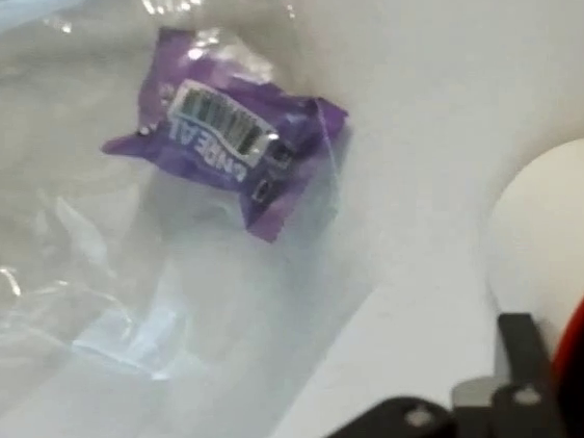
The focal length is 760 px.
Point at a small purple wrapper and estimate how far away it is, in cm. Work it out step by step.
Position in the image: (239, 136)
Edge pixels: (139, 91), (312, 178)
Apparent span = √((312 − 139)² + (178 − 91)²) = 194 px
True span ≈ 5.9 cm
Depth = focal length × true span ÷ apparent span = 760 × 5.9 ÷ 194 = 23.1 cm
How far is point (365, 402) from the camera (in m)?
0.276
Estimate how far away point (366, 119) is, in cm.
24.4
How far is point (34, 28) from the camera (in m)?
0.231
